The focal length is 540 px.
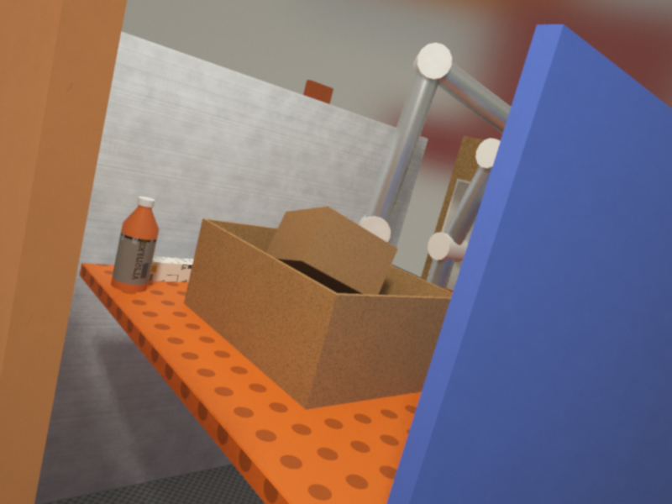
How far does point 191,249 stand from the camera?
5.110 feet

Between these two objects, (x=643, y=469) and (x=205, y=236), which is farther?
(x=205, y=236)

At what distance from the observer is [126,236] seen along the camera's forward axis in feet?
3.272

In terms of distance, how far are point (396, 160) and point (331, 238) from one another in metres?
0.645

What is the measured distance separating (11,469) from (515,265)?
1.118 feet

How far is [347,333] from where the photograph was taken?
0.752 m

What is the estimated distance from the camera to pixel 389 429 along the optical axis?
2.473ft

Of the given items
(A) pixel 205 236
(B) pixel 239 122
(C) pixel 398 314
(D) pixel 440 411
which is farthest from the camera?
(B) pixel 239 122

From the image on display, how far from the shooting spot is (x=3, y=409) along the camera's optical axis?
20.8 cm

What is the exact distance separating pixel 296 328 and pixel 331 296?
3.45 inches

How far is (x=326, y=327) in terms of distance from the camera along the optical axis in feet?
2.385

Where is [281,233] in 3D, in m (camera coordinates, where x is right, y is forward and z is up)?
(-0.100, 0.993, 0.033)

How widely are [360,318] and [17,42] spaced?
58.6 cm

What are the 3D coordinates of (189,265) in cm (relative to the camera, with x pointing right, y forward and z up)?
(-31.6, 116.0, -3.0)

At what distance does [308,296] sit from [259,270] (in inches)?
5.15

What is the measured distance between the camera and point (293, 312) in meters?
0.782

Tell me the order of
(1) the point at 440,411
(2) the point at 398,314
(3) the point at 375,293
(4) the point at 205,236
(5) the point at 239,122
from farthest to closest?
(5) the point at 239,122
(4) the point at 205,236
(3) the point at 375,293
(2) the point at 398,314
(1) the point at 440,411

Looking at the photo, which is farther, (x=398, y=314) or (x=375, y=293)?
(x=375, y=293)

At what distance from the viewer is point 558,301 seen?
0.476 m

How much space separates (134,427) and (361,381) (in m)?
1.092

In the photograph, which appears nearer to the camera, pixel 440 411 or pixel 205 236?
pixel 440 411

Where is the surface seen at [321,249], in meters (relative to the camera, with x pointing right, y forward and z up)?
(-0.024, 0.868, 0.005)

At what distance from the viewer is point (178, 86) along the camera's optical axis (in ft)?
4.574
